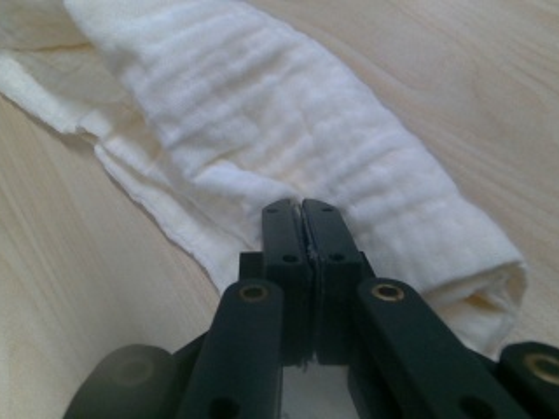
[request] Would you say point (397,290) or point (88,208) is farther from the camera? Reply in plain English.
[reply] Of point (397,290) and point (88,208), the one sitting further away is point (88,208).
[request] Which is at a greater distance from the camera, point (55,238) or point (304,241)? Reply in plain English.
[reply] As for point (55,238) and point (304,241), the farther away is point (55,238).
[request] closest to cam between point (46,30) and point (332,107)? Reply in plain English.
[reply] Of point (46,30) and point (332,107), the one in front from the camera's view is point (332,107).
[request] Quick one: depth of point (341,393)? Reply in plain English.
[reply] Measured from the camera, point (341,393) is 84 mm away.
[request] what's the real distance point (46,30) to point (304,241)
Reply in plain English.
[reply] The estimated distance from point (304,241) to point (46,30) is 171 mm.
[request] I'd like to know the distance between point (332,107) and point (55,238). Reply in plain English.
[reply] Going straight from point (332,107) to point (55,238) covers 108 mm.
[request] Determine the distance from point (341,393) to point (88,208). Reply in plain English.
[reply] distance from point (341,393) to point (88,208) is roughly 108 mm
